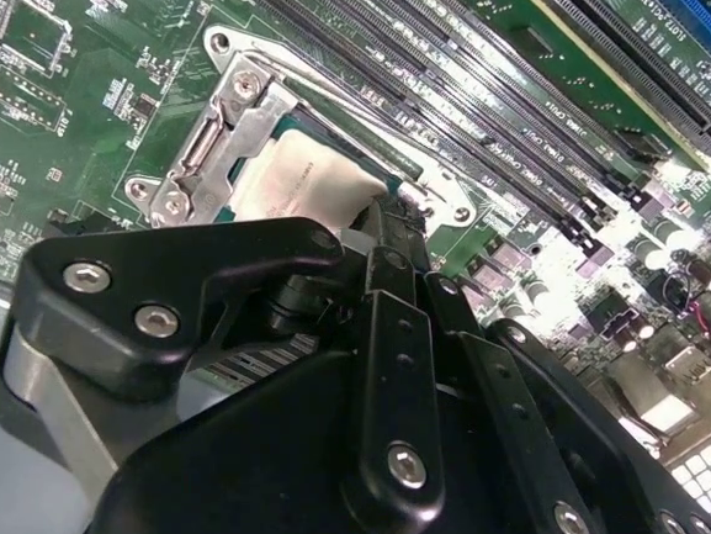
Euclidean distance the cpu cover at (216, 135) to pixel (595, 193): 124 mm
range pixel (64, 450) to pixel (707, 213): 200 mm
estimated depth of pixel (468, 142): 155 mm
